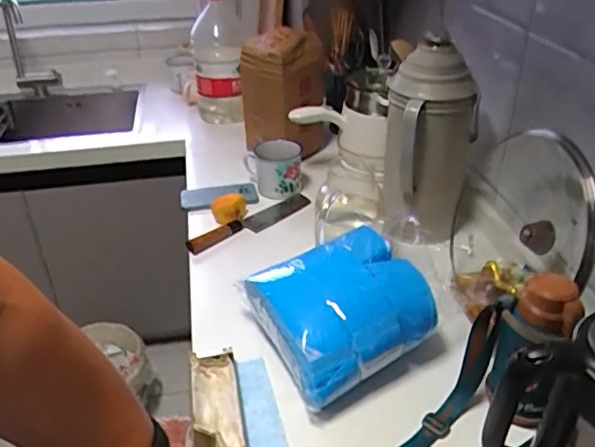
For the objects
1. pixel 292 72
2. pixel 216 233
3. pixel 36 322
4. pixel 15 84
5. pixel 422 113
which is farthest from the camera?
pixel 15 84

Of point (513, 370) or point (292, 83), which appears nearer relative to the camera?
point (513, 370)

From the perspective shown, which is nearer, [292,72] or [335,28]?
[292,72]

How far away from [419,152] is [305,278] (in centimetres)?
38.8

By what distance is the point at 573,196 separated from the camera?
894mm

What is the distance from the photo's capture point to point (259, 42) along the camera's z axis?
4.391 ft

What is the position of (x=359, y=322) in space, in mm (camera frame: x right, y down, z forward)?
(84, 133, 767)

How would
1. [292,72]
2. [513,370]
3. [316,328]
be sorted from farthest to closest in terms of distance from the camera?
[292,72] → [316,328] → [513,370]

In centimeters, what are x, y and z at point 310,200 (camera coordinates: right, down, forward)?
(3.0, -5.1, 125.9)

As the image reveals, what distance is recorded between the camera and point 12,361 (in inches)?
15.57

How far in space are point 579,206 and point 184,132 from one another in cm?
108.6

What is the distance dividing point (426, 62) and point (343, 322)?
0.470m

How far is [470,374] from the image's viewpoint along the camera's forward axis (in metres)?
0.777

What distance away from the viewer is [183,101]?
1.698 m

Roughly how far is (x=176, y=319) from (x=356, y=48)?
100.4 centimetres

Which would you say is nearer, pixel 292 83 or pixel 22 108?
pixel 292 83

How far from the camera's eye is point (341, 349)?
2.493ft

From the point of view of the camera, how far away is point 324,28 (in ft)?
5.288

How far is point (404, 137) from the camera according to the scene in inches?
39.94

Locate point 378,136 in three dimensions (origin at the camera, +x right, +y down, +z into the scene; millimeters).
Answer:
(176, -189, 1238)

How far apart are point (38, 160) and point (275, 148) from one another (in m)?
0.768

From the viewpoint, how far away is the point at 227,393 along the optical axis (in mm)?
797

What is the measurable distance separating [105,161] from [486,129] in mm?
1027
